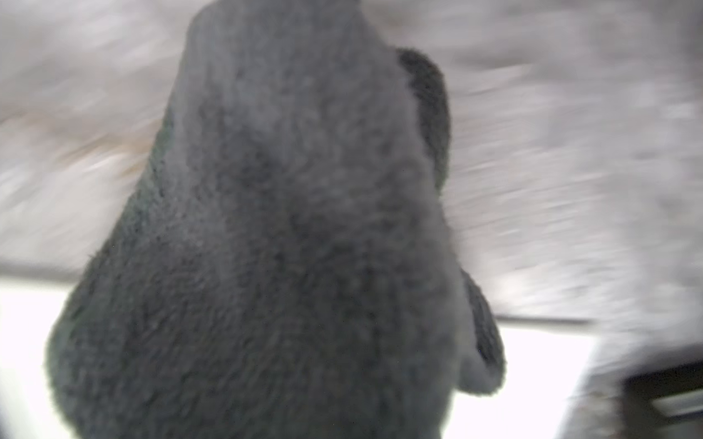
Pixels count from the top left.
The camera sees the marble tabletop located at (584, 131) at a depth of 10.1 cm.
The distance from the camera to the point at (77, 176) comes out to 9.1 cm.
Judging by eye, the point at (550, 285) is 11.9 cm from the camera.
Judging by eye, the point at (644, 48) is 9.4 cm from the camera.
